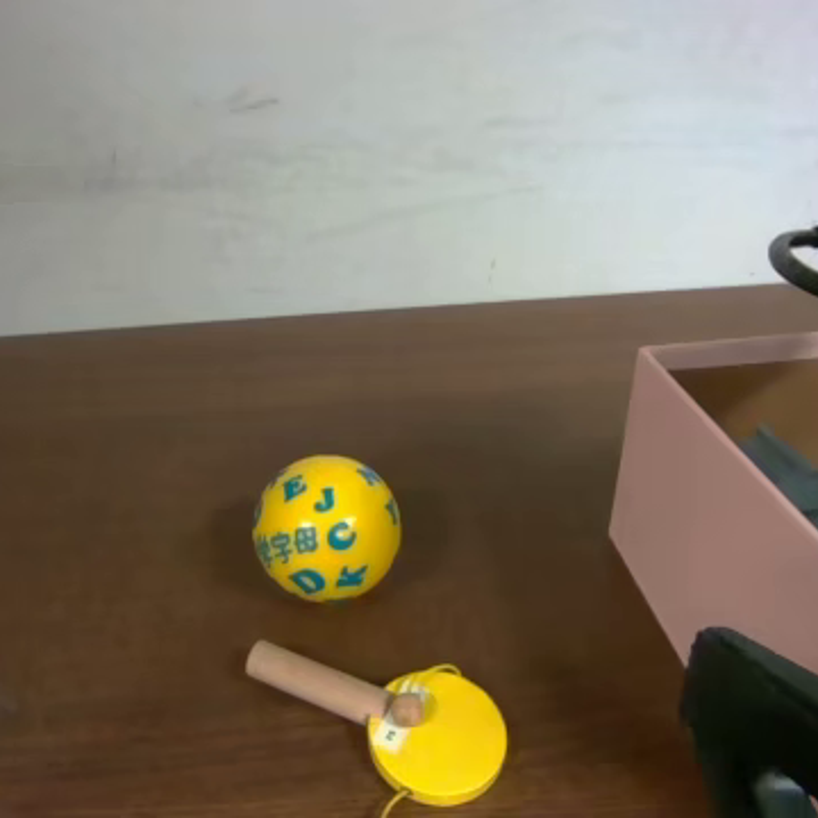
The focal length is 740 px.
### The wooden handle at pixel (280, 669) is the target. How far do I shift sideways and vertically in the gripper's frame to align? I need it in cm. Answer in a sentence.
The sideways and vertical offset from the gripper's axis to the wooden handle at pixel (280, 669) is 2.3 cm left and 14.4 cm down.

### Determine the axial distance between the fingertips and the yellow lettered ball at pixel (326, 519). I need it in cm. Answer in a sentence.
In the pointing direction, the distance still to close between the jaws and the yellow lettered ball at pixel (326, 519) is 19.6 cm.

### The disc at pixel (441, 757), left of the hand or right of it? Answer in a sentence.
The side of the gripper that the disc at pixel (441, 757) is on is the right.

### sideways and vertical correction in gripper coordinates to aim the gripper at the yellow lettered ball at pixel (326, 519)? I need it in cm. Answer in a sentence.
The sideways and vertical offset from the gripper's axis to the yellow lettered ball at pixel (326, 519) is 0.7 cm left and 11.1 cm down.

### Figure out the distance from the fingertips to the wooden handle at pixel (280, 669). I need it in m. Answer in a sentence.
The wooden handle at pixel (280, 669) is located 0.204 m from the end effector's fingertips.

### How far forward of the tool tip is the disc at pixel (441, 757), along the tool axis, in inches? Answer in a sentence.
Depth-wise, along the approach, the disc at pixel (441, 757) lies in front of the fingers by 4.2 in.

